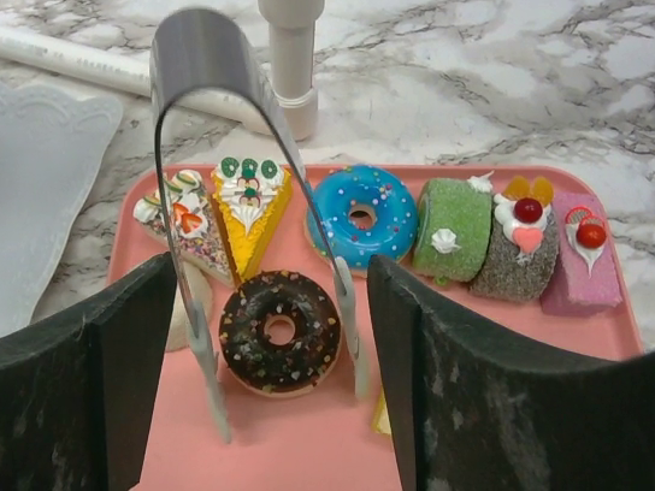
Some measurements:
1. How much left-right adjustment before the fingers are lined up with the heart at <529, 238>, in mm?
Right 131 mm.
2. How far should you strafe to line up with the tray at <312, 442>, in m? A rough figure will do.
Right 0.02 m.
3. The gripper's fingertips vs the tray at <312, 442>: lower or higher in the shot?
Higher.
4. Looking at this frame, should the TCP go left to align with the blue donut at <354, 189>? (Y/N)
N.
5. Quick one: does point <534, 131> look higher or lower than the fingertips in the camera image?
Higher.
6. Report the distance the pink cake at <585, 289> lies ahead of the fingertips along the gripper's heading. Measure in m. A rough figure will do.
0.04 m.
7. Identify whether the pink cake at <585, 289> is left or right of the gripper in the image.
Right.
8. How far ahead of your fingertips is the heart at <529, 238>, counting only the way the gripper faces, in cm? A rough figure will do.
6 cm.
